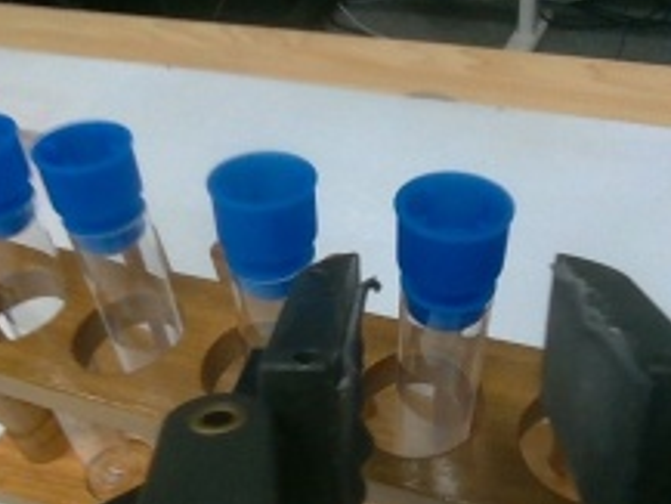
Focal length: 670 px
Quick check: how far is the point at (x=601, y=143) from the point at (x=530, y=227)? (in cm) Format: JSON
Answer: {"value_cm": 6.8}
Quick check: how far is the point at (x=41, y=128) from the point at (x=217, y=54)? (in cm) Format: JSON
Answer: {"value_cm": 13.6}
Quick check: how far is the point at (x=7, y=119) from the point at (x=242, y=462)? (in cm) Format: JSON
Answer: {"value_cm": 9.3}
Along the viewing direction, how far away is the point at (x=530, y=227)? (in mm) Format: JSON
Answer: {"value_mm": 268}
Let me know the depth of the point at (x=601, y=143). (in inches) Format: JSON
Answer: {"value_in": 11.9}
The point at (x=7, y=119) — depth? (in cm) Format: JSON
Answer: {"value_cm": 12.8}
